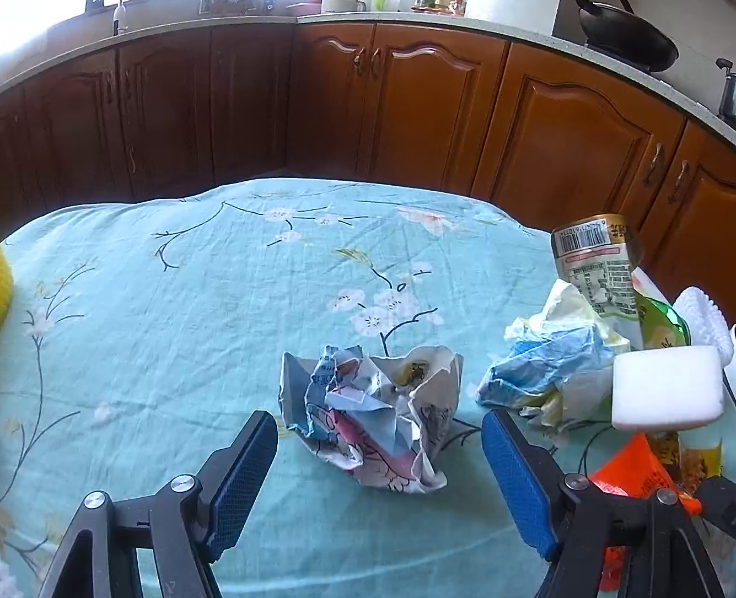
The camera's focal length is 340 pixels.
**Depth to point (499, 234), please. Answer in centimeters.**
It's 32.2 centimeters away.

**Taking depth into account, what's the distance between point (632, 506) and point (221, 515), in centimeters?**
Straight line: 10.3 centimeters.

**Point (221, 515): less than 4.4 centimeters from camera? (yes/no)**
no

